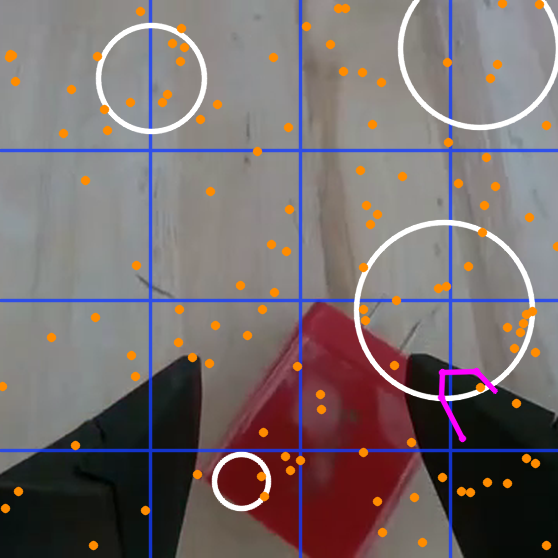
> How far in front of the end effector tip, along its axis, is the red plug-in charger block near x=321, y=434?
Approximately 0.3 in.
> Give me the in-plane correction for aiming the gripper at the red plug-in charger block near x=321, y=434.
Right 0.2 in, down 0.9 in.
